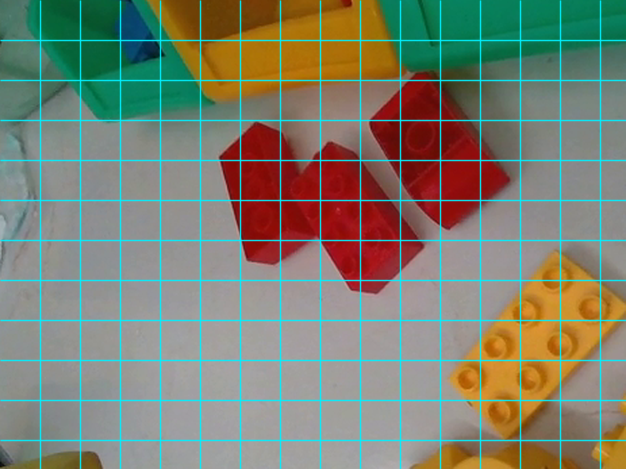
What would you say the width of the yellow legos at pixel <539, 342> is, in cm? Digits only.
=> 3.0
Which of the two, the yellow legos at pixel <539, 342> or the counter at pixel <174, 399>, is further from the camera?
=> counter
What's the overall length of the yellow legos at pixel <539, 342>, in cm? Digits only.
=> 6.2
